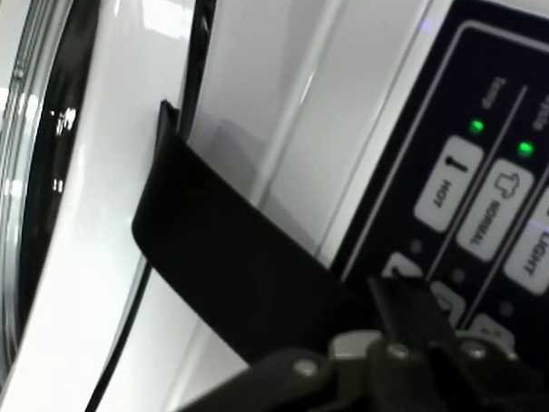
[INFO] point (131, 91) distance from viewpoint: 293 millimeters
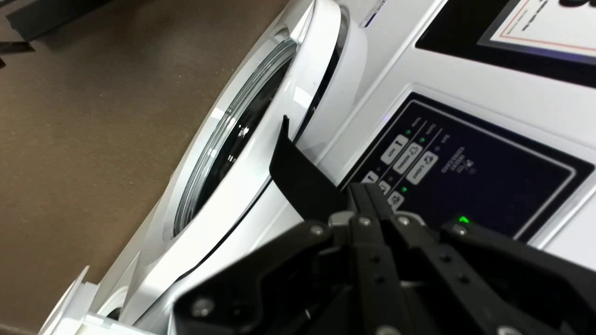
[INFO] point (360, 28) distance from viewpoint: 413 millimeters
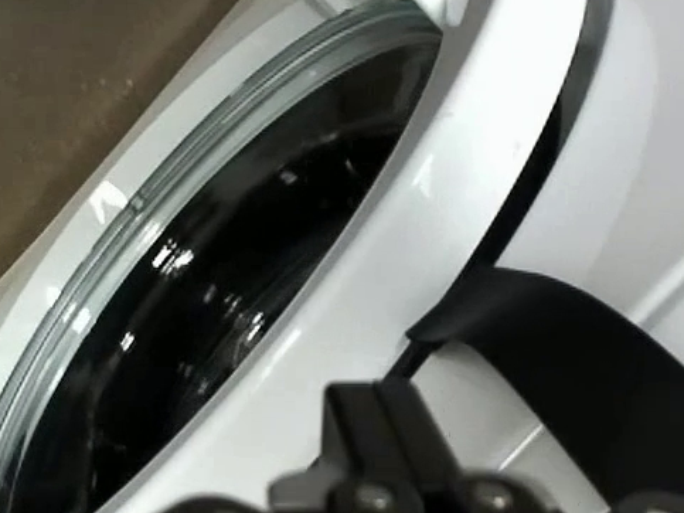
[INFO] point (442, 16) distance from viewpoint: 496 millimeters
